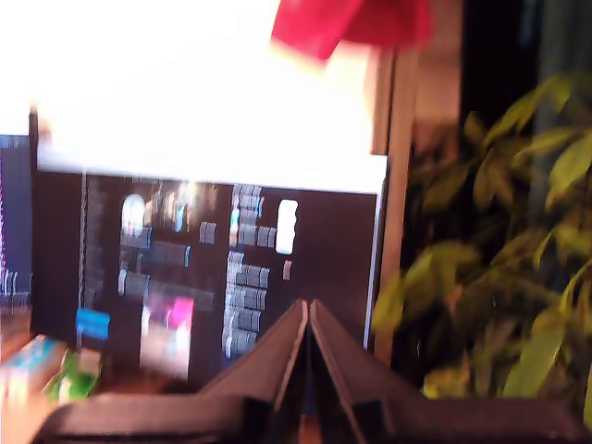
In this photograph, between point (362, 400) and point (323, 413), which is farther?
point (323, 413)

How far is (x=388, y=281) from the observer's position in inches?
19.37

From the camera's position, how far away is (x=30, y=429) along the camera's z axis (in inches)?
25.52

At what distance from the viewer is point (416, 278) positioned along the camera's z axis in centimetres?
50.1

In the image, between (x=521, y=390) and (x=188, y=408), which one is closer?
(x=188, y=408)

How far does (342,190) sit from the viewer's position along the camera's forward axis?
0.486 m

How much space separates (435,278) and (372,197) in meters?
0.133

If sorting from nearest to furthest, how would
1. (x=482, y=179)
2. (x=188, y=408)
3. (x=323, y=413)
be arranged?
(x=188, y=408), (x=323, y=413), (x=482, y=179)

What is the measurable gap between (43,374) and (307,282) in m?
0.547

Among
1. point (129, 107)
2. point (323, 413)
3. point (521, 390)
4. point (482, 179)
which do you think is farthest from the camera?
point (129, 107)

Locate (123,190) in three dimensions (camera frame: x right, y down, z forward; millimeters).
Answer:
(-253, -45, 599)

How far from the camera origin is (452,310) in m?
0.537

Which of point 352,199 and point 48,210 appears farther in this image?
point 48,210

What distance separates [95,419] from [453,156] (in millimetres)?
552

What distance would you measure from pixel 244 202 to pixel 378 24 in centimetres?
26.0

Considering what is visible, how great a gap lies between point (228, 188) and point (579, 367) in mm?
422

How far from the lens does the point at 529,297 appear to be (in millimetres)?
472

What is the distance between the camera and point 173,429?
0.172 ft

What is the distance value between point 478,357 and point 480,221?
16.8 cm

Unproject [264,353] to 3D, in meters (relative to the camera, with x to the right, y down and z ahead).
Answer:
(-0.008, 0.030, 0.094)

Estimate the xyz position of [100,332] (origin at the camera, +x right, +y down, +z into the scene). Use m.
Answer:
(-0.301, 0.166, 0.634)

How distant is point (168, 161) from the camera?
1.870 ft

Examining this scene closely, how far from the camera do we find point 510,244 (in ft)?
1.665
